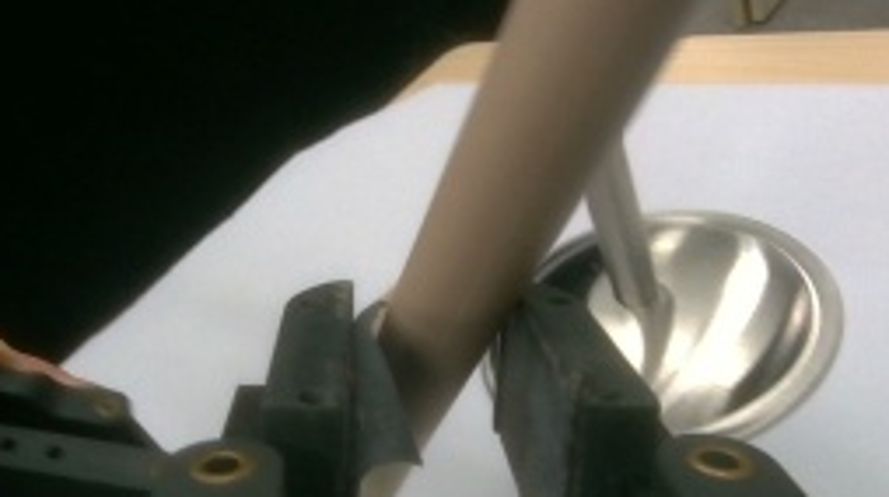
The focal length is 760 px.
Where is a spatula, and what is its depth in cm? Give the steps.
Location: (565, 99)
Edge pixels: (477, 96), (597, 161)
Size in pixels = sqrt((597 - 477)**2 + (161 - 96)**2) = 136 px
Physical size ~ 1.5 cm
Distance = focal length * physical size / size in pixels = 760 * 1.5 / 136 = 8.4 cm
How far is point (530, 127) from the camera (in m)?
0.082
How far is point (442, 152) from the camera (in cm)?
49.8
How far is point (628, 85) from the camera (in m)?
0.079
